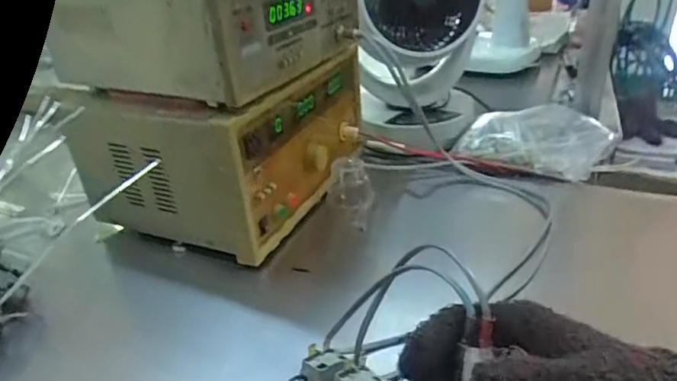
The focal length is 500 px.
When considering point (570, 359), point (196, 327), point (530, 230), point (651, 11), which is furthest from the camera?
point (651, 11)

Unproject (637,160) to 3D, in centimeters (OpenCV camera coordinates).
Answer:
(52.8, -5.3, 88.4)

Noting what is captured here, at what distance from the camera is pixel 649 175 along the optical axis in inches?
33.56

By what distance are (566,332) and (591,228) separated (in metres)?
0.393

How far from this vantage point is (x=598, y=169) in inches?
29.97

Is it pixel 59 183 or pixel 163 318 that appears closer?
pixel 163 318

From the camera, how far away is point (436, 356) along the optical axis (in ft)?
0.898

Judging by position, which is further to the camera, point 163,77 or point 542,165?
point 542,165

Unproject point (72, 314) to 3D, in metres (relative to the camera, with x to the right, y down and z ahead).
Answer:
(-0.272, 0.127, 0.513)

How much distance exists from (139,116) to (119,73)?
0.172ft

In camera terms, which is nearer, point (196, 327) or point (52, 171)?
point (196, 327)

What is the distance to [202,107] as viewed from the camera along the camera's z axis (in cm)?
49.8

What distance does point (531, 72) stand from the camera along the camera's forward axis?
114.0 centimetres

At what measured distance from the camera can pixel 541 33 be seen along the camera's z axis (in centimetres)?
124.1

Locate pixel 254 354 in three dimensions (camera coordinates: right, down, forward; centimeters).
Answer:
(-7.7, 15.1, 45.9)

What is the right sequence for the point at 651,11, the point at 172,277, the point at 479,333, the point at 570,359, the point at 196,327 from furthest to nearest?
the point at 651,11
the point at 172,277
the point at 196,327
the point at 479,333
the point at 570,359

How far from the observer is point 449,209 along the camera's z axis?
68.7 centimetres

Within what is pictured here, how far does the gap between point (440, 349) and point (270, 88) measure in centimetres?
31.3

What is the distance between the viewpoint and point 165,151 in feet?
1.719

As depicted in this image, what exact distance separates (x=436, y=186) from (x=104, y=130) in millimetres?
425

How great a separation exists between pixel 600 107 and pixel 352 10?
550 millimetres

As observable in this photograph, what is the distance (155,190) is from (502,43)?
731 millimetres

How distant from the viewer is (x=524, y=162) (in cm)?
70.2
